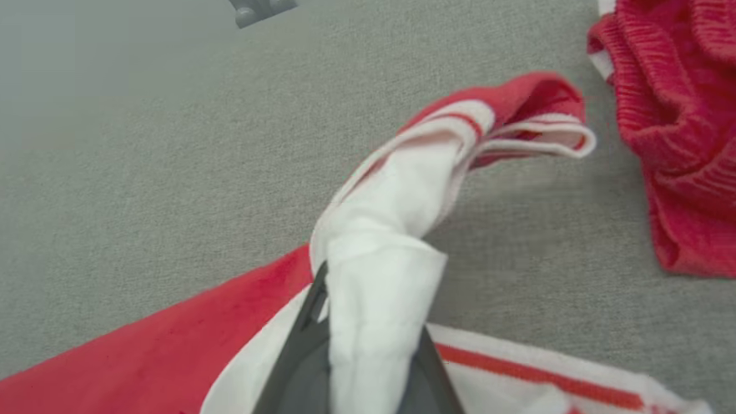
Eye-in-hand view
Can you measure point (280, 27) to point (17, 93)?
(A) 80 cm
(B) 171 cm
A
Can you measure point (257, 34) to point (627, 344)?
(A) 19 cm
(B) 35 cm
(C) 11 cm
B
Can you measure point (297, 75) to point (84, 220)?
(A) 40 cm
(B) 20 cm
B
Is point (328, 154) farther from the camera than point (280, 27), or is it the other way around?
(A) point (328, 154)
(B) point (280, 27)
B
